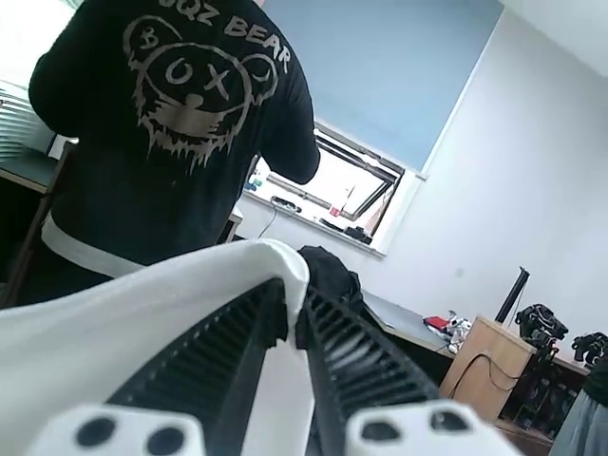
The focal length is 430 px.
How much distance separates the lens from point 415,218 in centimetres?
250.1

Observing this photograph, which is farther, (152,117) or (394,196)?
(394,196)

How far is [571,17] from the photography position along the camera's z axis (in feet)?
7.547

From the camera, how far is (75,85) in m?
0.719

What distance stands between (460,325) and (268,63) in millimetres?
1849

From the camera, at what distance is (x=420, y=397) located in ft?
0.279

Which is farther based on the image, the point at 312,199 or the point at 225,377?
the point at 312,199

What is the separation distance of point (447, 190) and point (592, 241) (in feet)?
3.313

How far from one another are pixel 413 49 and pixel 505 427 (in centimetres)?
189.2

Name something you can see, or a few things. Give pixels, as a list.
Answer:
- white shirt (143, 314)

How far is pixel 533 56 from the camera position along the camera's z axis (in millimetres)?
2460

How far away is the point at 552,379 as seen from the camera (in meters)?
1.759

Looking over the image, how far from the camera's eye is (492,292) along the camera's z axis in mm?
2627

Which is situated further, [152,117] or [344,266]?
[344,266]

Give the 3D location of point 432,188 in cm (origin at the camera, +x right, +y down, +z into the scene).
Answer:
(69.2, -23.2, 248.8)

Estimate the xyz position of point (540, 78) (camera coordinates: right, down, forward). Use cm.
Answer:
(130.7, -86.7, 248.3)

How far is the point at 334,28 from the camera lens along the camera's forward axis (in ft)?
7.467

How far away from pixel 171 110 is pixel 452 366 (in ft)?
5.706
